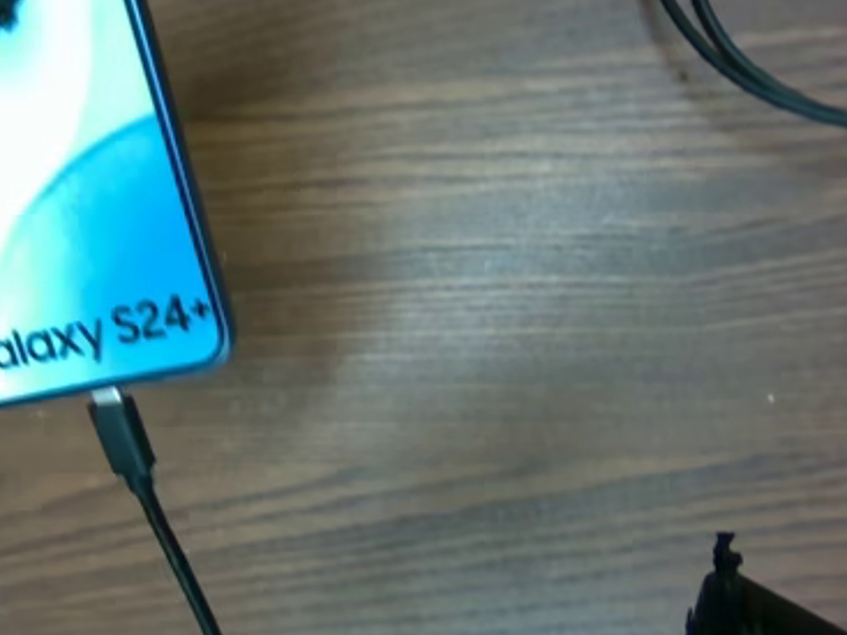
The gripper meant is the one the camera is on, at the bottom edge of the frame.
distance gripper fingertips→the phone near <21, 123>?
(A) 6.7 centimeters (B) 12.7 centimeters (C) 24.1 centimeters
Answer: B
